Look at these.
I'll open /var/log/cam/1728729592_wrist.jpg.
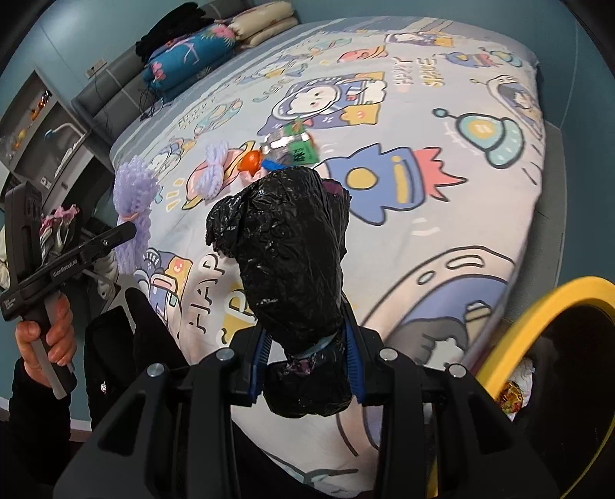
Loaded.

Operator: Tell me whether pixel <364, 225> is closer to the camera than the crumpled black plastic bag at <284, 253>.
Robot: nope
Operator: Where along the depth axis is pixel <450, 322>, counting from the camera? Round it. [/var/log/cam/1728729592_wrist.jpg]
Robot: 18 centimetres
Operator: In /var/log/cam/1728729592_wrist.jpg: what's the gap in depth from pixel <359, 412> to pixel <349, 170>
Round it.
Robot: 14 centimetres
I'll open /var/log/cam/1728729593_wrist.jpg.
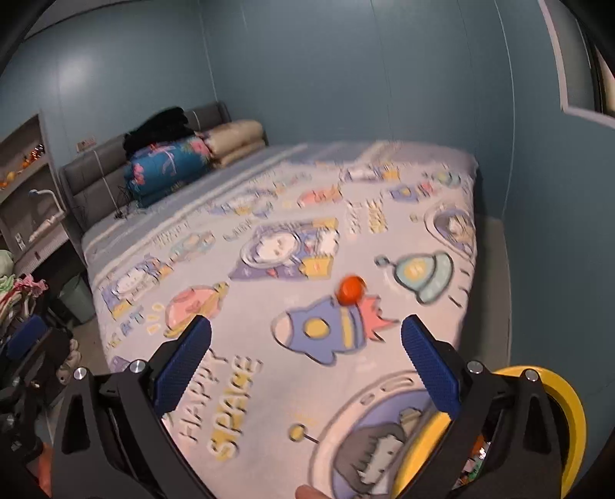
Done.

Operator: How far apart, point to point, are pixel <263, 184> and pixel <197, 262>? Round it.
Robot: 59 centimetres
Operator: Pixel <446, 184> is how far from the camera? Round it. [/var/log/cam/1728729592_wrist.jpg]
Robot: 25 centimetres
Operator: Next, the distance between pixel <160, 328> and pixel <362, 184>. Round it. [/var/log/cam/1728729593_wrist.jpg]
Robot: 80 centimetres
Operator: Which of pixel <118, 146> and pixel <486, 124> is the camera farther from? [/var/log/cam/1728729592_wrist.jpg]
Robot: pixel <118, 146>
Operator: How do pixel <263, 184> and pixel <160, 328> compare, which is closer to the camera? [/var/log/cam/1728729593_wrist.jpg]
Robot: pixel <160, 328>
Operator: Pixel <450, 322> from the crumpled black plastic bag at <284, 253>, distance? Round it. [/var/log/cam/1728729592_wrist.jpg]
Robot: 18 centimetres
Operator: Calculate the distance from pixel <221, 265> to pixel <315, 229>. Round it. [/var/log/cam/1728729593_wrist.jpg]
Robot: 27 centimetres
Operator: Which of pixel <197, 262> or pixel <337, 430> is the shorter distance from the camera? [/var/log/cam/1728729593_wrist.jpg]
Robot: pixel <337, 430>
